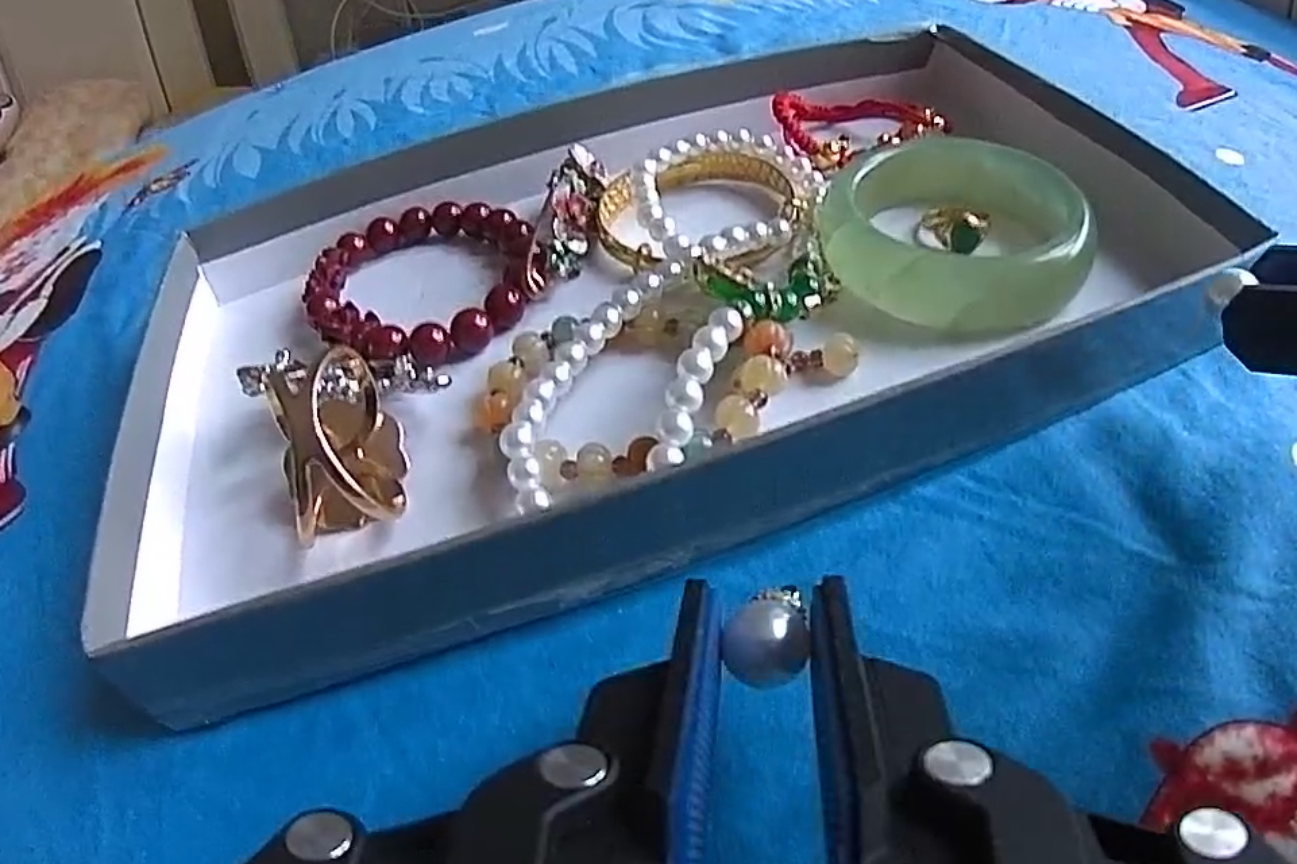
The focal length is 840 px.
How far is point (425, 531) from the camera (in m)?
0.170
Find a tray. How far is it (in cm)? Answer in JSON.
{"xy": [448, 613], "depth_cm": 14.3}
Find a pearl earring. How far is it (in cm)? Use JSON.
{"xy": [763, 639], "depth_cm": 12.1}
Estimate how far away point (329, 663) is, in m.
0.139
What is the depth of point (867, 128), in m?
0.296
